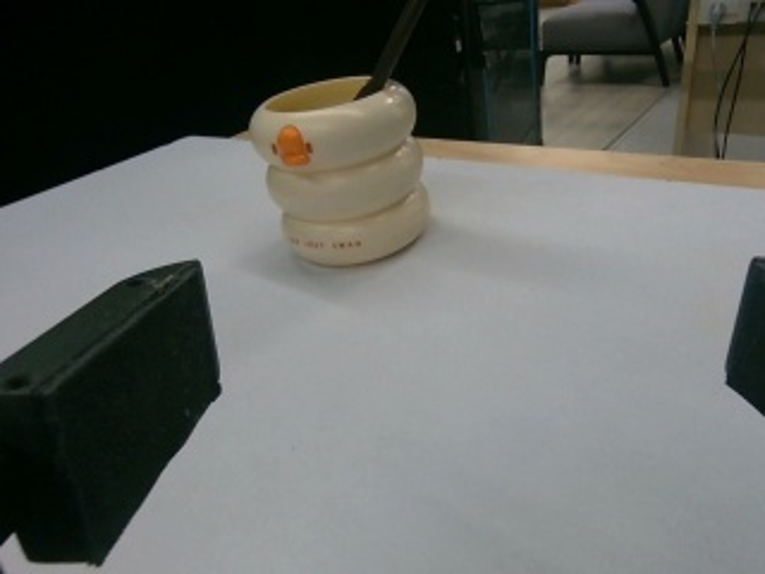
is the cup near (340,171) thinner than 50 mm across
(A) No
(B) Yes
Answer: A
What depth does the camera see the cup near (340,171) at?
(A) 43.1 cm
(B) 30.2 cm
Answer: B
